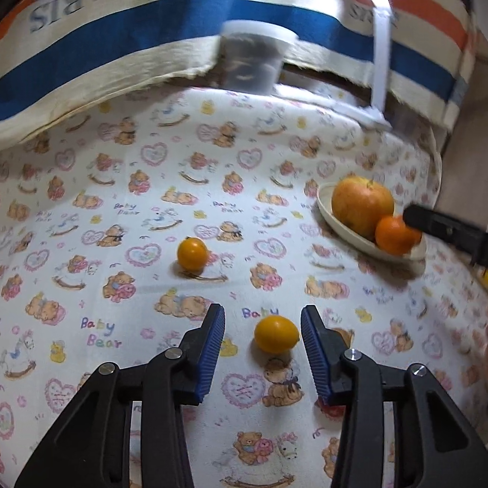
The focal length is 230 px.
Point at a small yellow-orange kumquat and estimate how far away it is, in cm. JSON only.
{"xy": [276, 333], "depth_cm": 14.4}
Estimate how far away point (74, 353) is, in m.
0.113
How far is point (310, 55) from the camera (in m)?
0.261
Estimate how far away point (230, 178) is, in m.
0.315
